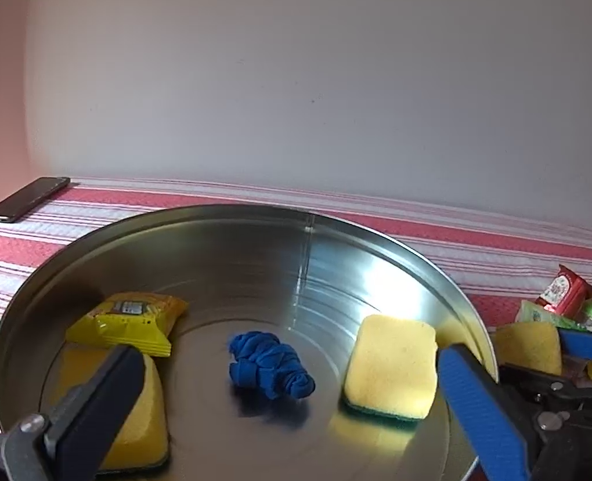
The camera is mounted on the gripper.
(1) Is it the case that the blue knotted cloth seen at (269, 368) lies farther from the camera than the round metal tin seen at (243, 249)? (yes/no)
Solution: No
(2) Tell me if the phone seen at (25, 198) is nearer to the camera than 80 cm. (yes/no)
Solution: Yes
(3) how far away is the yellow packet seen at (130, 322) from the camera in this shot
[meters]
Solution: 0.176 m
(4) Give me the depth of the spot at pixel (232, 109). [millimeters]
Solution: 498 mm
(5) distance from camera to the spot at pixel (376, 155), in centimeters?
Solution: 52.8 cm
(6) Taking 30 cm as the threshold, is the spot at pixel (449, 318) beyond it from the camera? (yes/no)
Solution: No
